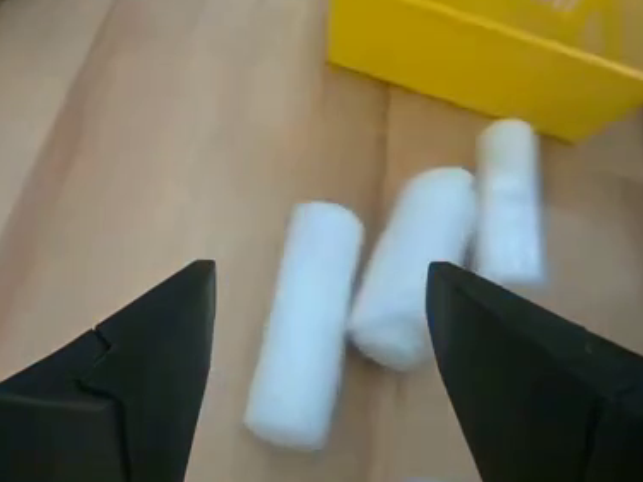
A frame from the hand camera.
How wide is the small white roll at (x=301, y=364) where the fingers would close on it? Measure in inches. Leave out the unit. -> 1.0
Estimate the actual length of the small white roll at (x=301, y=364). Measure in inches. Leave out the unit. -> 3.2
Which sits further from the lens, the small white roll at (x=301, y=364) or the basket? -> basket
